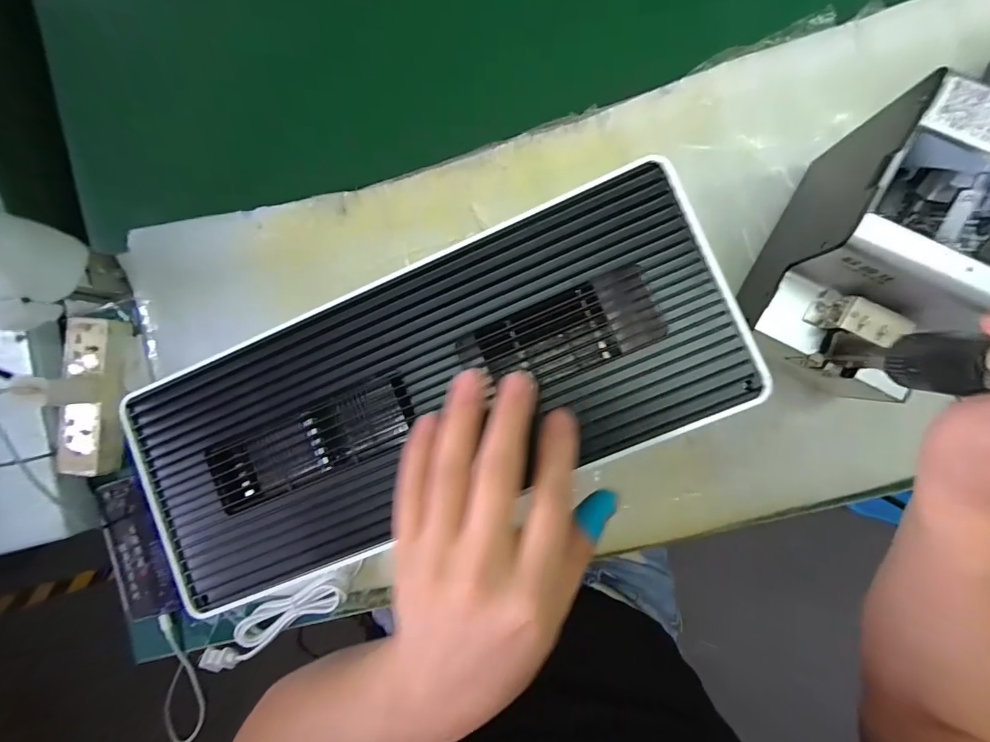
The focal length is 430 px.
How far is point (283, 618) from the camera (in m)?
0.455
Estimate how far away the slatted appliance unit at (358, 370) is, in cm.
25.9
